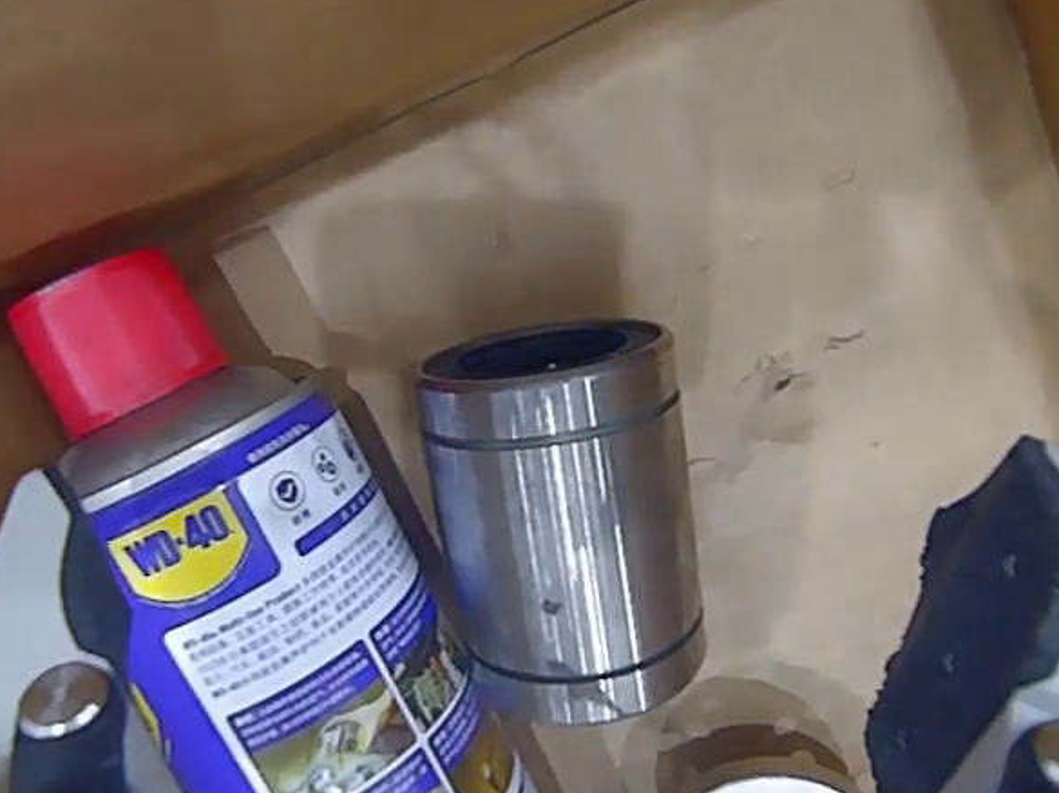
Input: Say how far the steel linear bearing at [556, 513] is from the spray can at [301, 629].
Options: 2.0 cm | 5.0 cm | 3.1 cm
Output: 5.0 cm
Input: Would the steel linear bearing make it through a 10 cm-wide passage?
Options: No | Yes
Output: Yes
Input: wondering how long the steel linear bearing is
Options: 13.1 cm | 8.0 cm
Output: 8.0 cm
